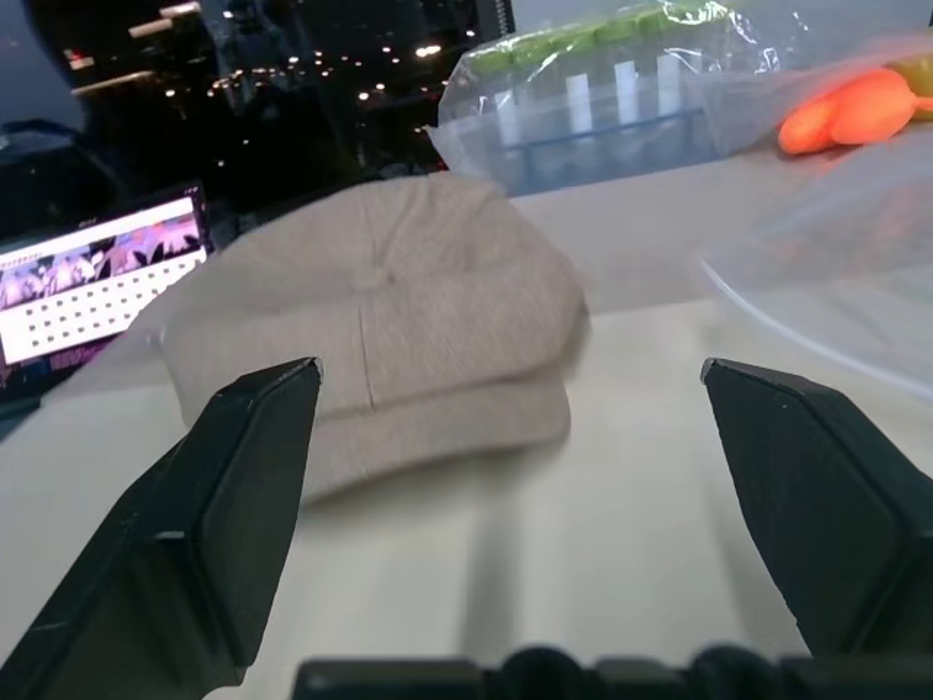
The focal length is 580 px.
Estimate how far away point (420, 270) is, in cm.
31.3
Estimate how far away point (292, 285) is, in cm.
32.8
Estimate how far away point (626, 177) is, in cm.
49.0
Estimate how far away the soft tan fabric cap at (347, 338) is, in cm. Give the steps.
Real size ≈ 18.0 cm
Endpoints: (174, 381), (576, 283)
Size in the image = √((576 − 174)² + (381 − 283)²) = 414 px
Distance = focal length × real size ÷ size in the image = 580 × 18.0 ÷ 414 = 25.2 cm
